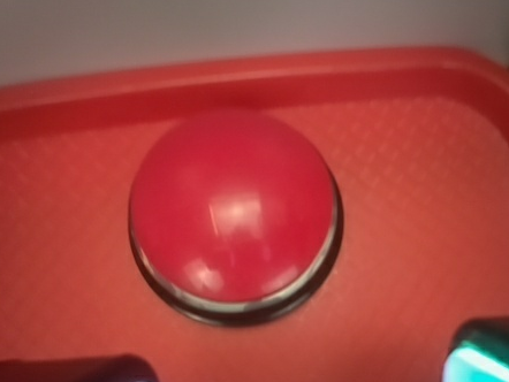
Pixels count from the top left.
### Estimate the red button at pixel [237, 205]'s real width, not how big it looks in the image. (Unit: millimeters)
73 mm

